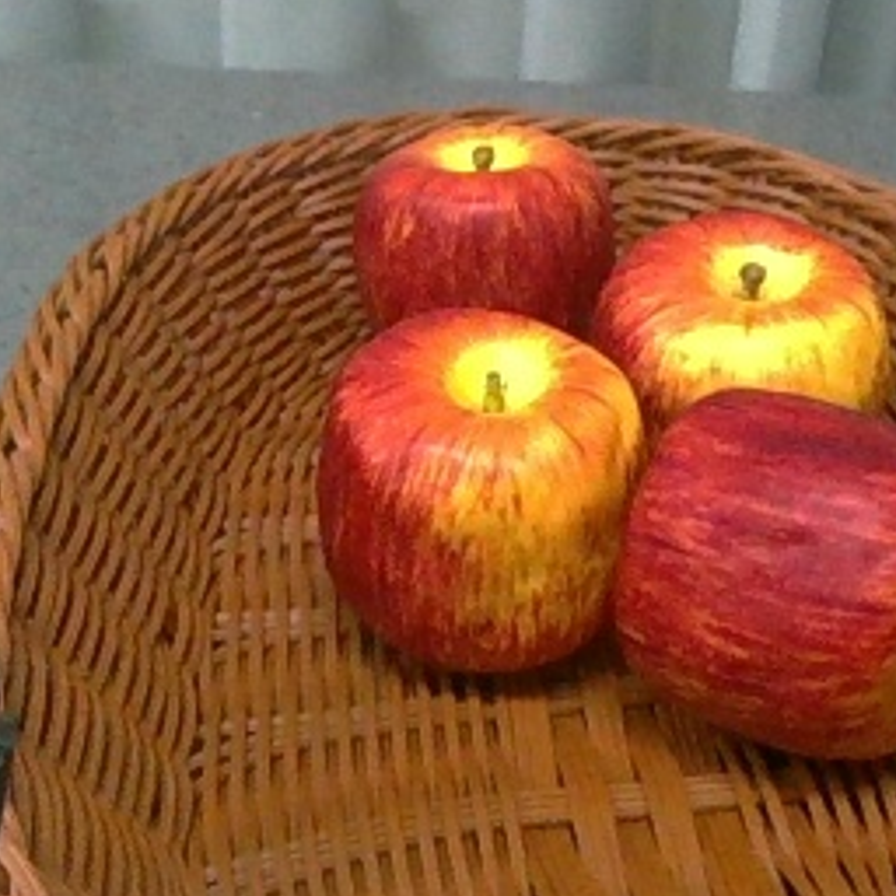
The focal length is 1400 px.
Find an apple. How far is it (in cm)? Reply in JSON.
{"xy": [799, 572], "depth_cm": 24.2}
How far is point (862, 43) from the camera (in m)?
0.673
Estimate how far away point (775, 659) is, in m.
0.244
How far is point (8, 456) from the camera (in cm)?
27.2
